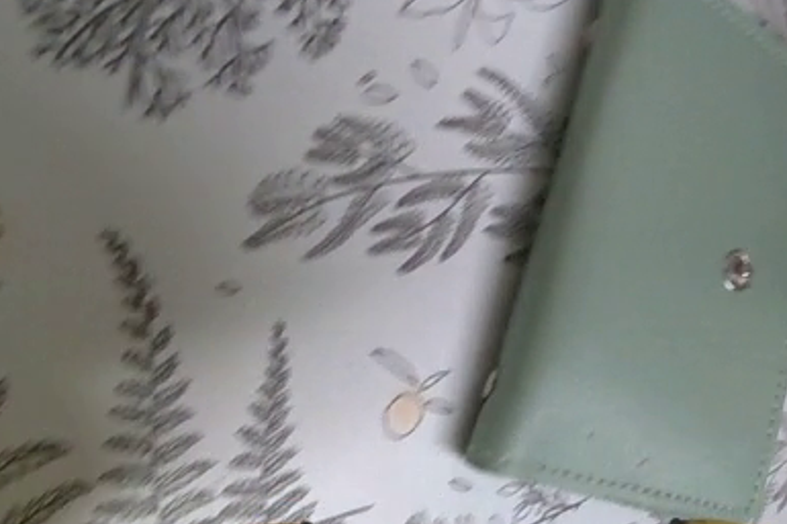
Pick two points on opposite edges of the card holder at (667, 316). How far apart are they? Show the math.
Physical size ≈ 10.6 cm
Edges: (604, 497), (740, 11)
Size in pixels = √((740 − 604)² + (497 − 11)²) = 505 px
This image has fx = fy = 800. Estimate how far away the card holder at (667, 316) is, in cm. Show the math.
Distance = focal length × physical size / size in pixels = 800 × 10.6 / 505 = 16.8 cm
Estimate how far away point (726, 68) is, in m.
0.167
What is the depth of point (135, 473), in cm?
10.5
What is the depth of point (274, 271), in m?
0.117
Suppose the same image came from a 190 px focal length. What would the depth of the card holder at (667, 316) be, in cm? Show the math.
Distance = focal length × physical size / size in pixels = 190 × 10.6 / 505 = 4.0 cm
